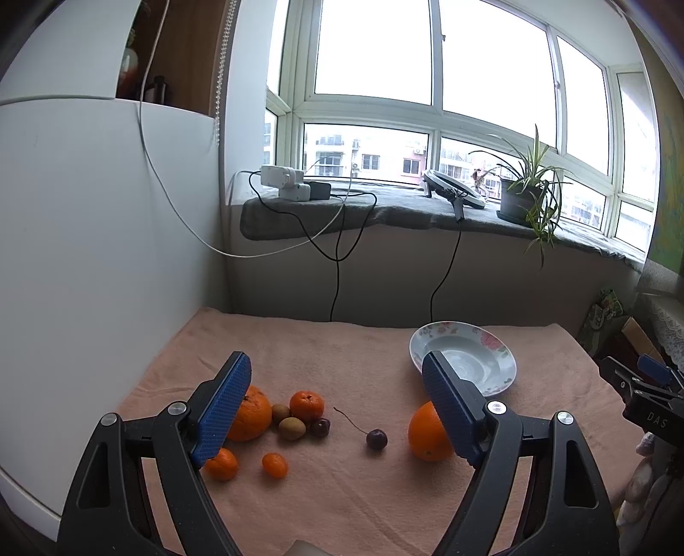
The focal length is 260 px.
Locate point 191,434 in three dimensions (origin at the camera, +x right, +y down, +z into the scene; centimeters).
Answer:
(-4.7, 4.8, 6.6)

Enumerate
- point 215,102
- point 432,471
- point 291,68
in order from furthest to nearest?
point 291,68 → point 215,102 → point 432,471

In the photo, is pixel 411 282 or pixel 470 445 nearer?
pixel 470 445

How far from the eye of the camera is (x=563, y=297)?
59.9 cm

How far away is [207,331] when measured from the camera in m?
0.423

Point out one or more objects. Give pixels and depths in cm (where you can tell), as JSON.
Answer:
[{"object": "floral plate", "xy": [503, 357], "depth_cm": 35.6}, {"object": "mandarin", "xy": [307, 404], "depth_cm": 28.0}, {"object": "stemmed cherry", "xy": [376, 439], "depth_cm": 24.7}, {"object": "white panel", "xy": [107, 256]}]

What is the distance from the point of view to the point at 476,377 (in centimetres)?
34.7

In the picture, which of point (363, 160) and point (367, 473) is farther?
point (363, 160)

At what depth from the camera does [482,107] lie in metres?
1.027

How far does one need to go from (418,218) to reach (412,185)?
814 millimetres

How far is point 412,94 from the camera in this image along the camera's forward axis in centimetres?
102.3

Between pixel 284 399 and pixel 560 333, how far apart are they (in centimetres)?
60.3

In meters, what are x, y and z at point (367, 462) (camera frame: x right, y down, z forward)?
(0.033, 0.191, 0.235)

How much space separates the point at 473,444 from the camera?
0.063 meters

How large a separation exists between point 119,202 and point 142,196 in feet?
0.153

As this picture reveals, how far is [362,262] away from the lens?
0.569 metres

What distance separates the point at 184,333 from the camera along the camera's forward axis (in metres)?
0.407

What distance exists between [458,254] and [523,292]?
0.840 feet
